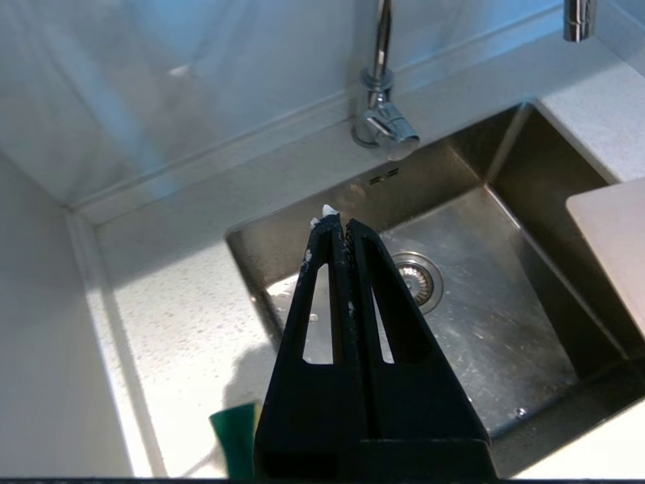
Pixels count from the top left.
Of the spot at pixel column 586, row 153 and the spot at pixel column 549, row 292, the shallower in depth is the spot at pixel column 586, row 153.
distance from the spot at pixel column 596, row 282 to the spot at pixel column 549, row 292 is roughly 82 mm
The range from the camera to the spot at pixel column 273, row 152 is 667 mm.
